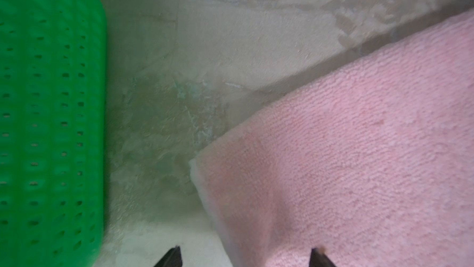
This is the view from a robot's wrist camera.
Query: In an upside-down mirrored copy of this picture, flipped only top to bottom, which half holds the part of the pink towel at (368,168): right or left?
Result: Right
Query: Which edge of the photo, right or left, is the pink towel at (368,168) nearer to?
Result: Right
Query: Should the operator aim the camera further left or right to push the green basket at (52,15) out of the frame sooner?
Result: Right
